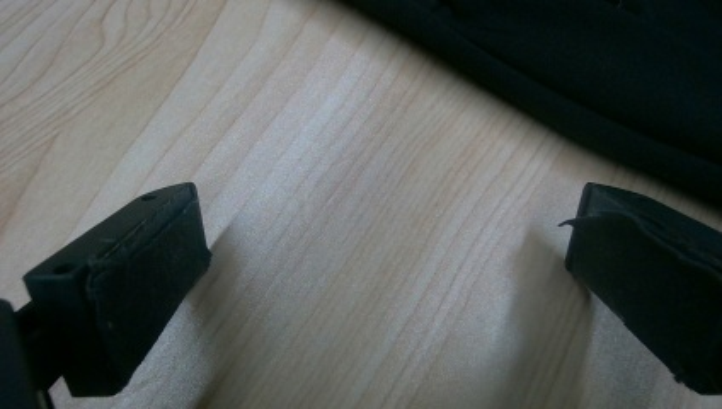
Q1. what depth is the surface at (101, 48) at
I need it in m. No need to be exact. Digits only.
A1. 0.12

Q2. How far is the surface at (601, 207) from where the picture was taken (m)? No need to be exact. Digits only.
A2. 0.07

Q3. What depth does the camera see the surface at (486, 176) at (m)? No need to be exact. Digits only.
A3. 0.10

